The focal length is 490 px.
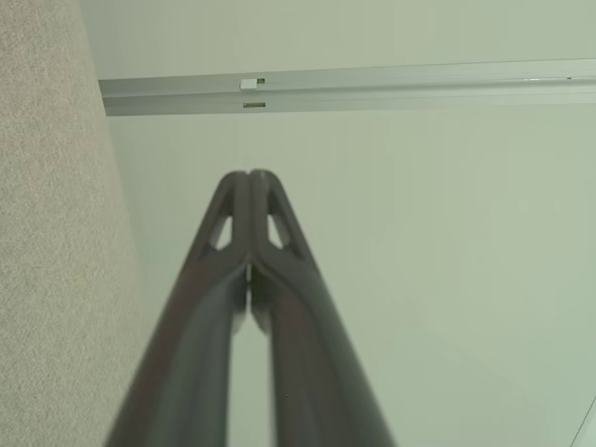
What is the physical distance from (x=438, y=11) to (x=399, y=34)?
0.058m

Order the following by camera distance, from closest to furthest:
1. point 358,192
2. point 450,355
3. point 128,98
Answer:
point 128,98
point 358,192
point 450,355

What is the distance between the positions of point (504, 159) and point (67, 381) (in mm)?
736

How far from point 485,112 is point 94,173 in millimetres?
620

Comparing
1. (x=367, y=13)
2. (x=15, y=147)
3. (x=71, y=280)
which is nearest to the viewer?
(x=15, y=147)

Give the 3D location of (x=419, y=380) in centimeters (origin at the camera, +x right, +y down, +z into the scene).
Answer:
(26.7, 34.5, 118.5)

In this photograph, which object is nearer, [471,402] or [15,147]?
[15,147]

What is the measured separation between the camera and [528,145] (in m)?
0.819

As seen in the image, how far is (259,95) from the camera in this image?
2.416 ft

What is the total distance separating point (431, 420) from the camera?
1283 mm

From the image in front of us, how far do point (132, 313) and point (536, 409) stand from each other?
1111 mm

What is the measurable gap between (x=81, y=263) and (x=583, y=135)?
0.783 metres

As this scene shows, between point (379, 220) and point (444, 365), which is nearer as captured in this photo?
point (379, 220)

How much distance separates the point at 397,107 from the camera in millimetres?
763

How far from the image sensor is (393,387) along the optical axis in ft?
3.927

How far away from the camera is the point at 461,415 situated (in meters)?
1.274

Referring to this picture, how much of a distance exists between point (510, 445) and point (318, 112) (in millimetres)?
1044

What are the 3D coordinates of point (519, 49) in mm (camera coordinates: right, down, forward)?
(314, -247, 707)

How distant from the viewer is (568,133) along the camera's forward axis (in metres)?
0.809

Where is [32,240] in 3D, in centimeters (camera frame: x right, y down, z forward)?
(-15.1, 1.0, 26.7)

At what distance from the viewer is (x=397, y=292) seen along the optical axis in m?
1.011

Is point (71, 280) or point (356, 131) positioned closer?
point (71, 280)

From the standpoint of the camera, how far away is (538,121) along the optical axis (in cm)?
79.2
